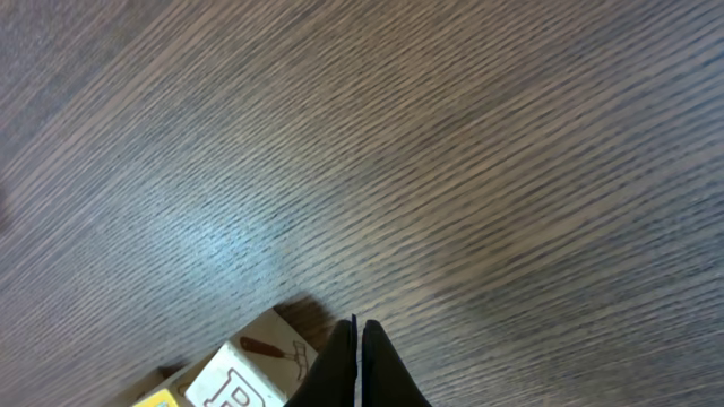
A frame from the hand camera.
Input: I wonder if the white cube located at x=244, y=373 is further away from the camera than point x=151, y=81. (yes/no)
Output: No
Input: Which object, point x=138, y=133 or point x=67, y=337, has more distance to the camera?
Output: The more distant is point x=67, y=337.
Input: which one closer to camera, point x=113, y=378 or point x=696, y=334?
Output: I'd say point x=696, y=334.
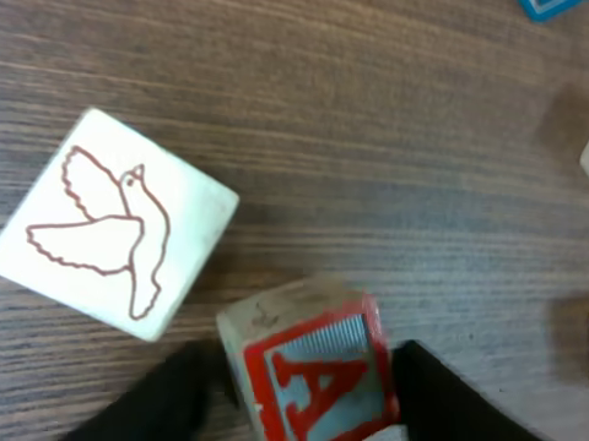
Input: I wonder if point x=507, y=88 is further away from the camera than point x=14, y=130. (yes/no)
Output: Yes
Input: Which object, the cube located at x=315, y=357 or point x=425, y=105, has more distance to the camera?
Output: The more distant is point x=425, y=105.
Input: which one closer to camera, point x=437, y=222 or point x=201, y=43?
Output: I'd say point x=201, y=43.
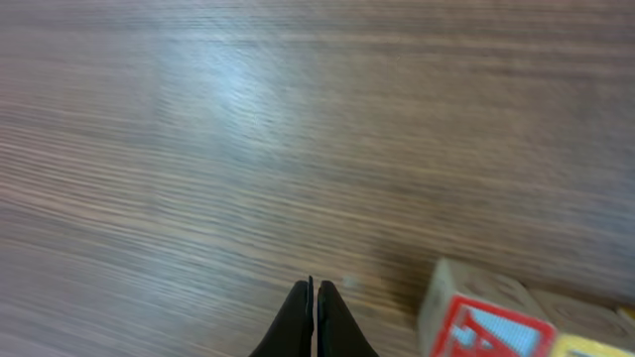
Input: I wonder if point x=231, y=120 is further away from the camera than the red-faced cube located at x=484, y=327. (yes/no)
Output: Yes
Input: Which object, point x=197, y=252 or point x=465, y=30, has more distance to the camera?
Output: The more distant is point x=197, y=252.
